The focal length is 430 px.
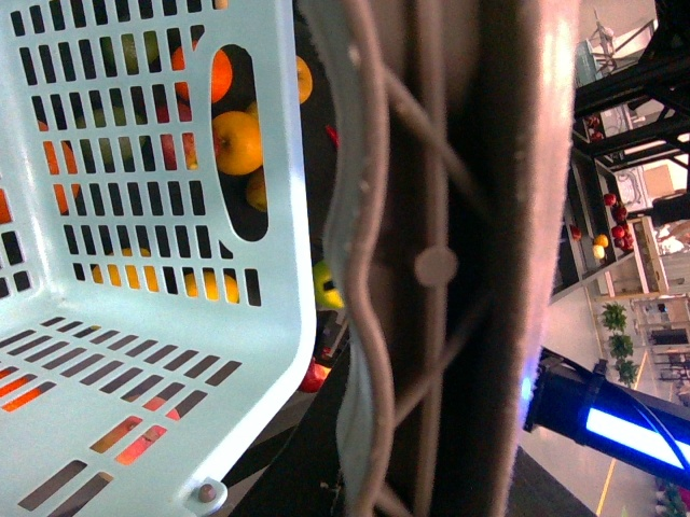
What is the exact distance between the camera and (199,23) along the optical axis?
21.7cm

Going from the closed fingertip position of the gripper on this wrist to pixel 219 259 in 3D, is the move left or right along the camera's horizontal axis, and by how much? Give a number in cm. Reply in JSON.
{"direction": "left", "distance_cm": 8.3}

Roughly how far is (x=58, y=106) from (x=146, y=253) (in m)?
0.107

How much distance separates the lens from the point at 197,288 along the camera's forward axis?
0.884ft

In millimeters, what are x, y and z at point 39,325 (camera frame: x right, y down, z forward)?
(-207, 42, 290)

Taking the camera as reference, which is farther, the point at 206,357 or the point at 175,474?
the point at 206,357

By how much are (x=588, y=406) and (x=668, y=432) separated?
0.051m

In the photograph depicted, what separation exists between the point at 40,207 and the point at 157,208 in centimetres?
9.1

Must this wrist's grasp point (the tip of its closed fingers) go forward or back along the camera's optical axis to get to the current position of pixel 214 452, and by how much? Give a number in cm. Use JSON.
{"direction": "forward", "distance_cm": 8.4}

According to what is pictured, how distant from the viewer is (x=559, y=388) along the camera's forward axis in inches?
13.72

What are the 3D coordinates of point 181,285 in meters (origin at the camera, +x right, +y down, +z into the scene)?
(-0.103, 0.014, 0.273)

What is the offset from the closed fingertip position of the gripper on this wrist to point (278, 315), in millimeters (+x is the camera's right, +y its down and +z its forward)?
(-47, 8, 148)

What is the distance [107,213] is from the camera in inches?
10.91

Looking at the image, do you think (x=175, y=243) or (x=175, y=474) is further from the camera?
(x=175, y=243)

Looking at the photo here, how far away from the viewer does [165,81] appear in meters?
0.235

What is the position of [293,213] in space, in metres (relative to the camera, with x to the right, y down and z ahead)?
(-0.026, -0.026, 0.223)

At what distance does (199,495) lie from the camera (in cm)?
16.8

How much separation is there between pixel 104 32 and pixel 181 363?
7.55 inches

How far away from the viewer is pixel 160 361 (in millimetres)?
250

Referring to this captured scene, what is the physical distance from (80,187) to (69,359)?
0.371ft

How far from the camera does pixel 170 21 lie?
0.224 meters

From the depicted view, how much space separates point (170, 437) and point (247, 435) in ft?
0.114

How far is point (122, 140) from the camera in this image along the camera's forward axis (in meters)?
0.262

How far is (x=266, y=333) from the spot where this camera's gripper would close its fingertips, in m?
0.162
